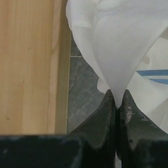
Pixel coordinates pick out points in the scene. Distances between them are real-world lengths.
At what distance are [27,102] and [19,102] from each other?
1.9 centimetres

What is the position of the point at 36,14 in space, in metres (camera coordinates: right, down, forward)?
(-0.101, -0.149, 0.479)

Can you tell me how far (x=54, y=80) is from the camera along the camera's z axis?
16.71 inches

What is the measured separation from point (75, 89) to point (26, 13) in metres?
0.195

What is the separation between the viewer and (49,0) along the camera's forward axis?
18.30 inches

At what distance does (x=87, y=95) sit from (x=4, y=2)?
0.280 meters

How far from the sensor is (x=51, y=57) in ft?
1.386

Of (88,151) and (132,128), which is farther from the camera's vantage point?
(132,128)

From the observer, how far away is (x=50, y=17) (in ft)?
1.530

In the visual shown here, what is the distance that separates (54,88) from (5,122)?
0.170 meters

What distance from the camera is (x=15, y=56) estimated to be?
0.504 metres

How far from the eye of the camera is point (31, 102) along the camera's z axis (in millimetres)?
499

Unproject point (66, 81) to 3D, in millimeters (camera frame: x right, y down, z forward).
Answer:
(-34, -6, 460)

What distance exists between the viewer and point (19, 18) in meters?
0.493

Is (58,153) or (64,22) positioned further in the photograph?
(64,22)

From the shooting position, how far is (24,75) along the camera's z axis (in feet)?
1.640

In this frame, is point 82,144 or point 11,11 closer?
point 82,144

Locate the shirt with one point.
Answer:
(163, 14)
